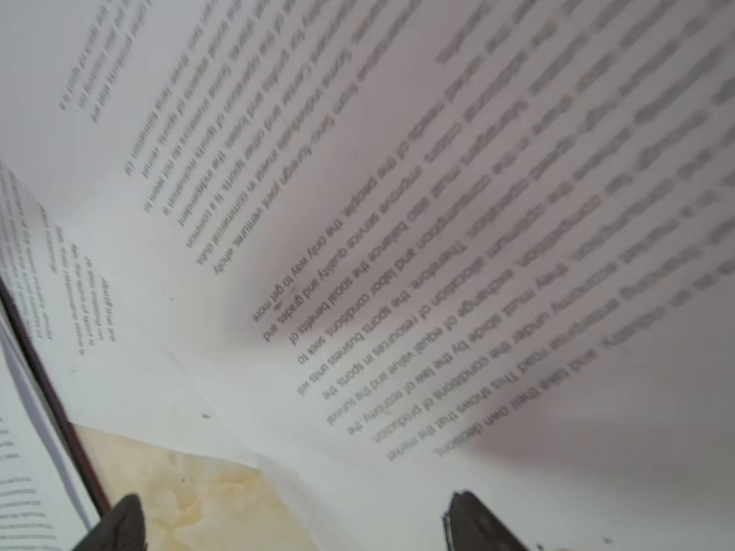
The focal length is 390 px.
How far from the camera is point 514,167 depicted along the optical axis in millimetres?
97

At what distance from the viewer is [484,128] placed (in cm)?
9.7

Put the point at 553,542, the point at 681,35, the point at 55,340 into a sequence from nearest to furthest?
the point at 681,35, the point at 553,542, the point at 55,340

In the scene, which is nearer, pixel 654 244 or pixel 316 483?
pixel 654 244

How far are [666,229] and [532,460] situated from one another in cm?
5.9

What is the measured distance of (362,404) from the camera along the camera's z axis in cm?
11.8

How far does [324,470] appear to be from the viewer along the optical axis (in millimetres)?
126

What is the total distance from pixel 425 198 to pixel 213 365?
8.6 cm

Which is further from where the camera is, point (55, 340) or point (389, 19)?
point (55, 340)

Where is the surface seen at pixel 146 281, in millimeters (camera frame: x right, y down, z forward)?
(-78, 2, 126)

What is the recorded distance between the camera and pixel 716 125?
8.9 cm

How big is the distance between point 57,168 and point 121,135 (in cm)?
3.3

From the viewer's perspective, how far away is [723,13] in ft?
0.282

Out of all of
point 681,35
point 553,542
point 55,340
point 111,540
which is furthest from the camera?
point 55,340

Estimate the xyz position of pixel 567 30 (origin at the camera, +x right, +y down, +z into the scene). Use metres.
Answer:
(0.039, -0.046, 0.090)

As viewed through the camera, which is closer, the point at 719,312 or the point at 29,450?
the point at 719,312

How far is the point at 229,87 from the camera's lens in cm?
10.6

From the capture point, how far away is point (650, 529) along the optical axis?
108 millimetres

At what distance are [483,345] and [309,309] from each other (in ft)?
0.157

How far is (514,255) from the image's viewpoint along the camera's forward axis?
101 mm

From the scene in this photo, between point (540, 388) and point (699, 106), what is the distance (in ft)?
0.205

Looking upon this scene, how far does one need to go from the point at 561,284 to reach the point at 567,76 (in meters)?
0.042

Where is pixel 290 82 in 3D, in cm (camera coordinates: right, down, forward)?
(-2.1, -4.7, 10.3)
